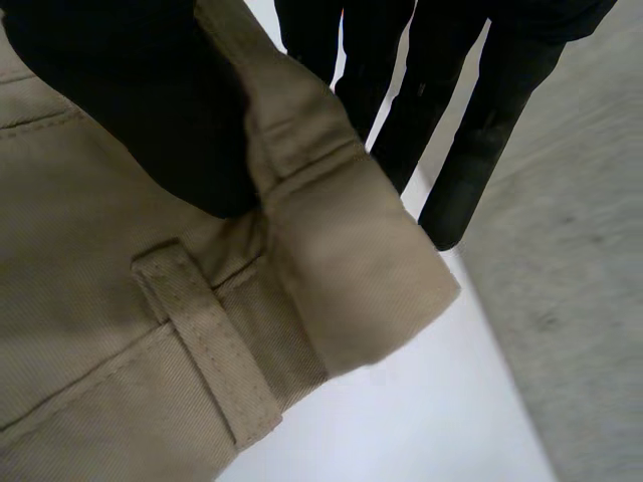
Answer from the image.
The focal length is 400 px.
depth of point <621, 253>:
17.2 inches
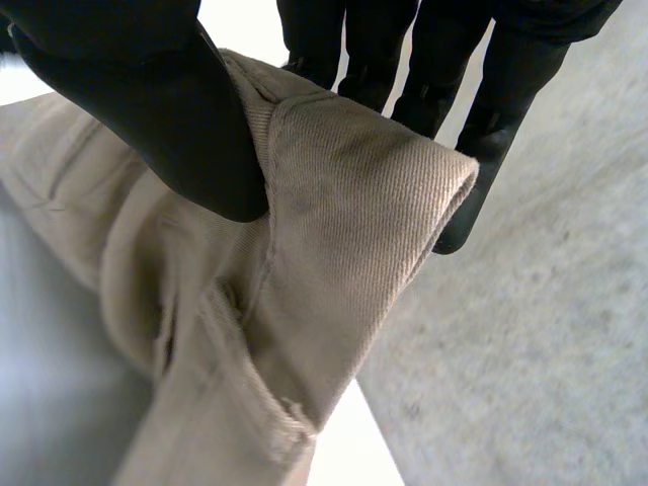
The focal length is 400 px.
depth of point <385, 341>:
27.0 inches
